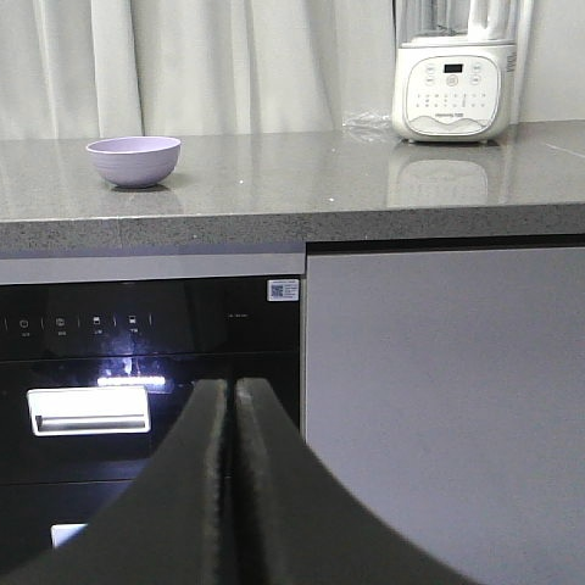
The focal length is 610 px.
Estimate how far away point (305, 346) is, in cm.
80.9
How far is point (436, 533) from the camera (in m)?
0.930
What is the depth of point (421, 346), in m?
0.803
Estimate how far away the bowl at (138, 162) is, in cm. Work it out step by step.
Actual span: about 11.2 cm
Edges: (93, 162), (176, 162)
Span in pixels = 176 - 93 = 83 px
Depth = focal length * actual span / span in pixels = 610 * 11.2 / 83 = 82.3 cm
